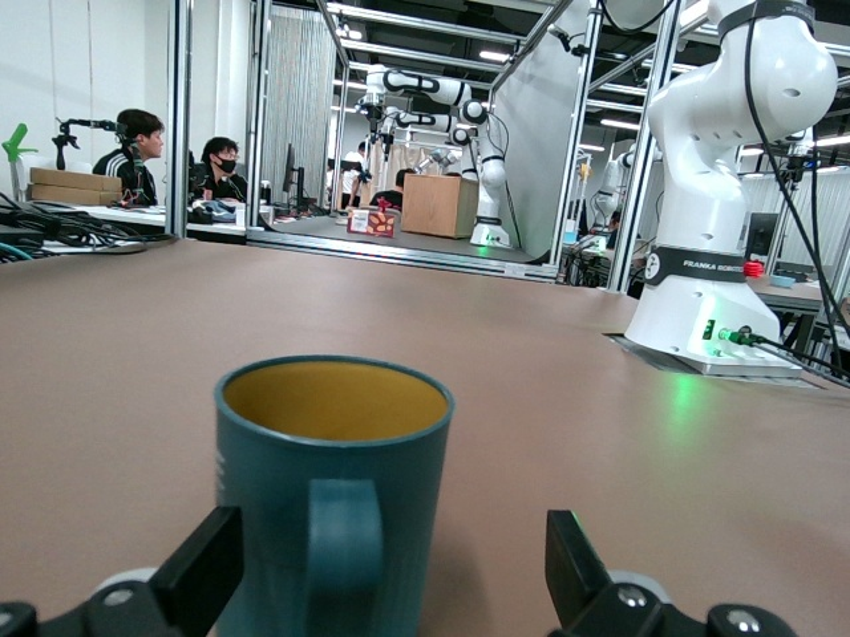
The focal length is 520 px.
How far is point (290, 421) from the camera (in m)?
0.20
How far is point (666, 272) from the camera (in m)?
0.68
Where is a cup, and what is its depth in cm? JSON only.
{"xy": [316, 571], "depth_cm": 12.4}
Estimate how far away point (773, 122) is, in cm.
57.5
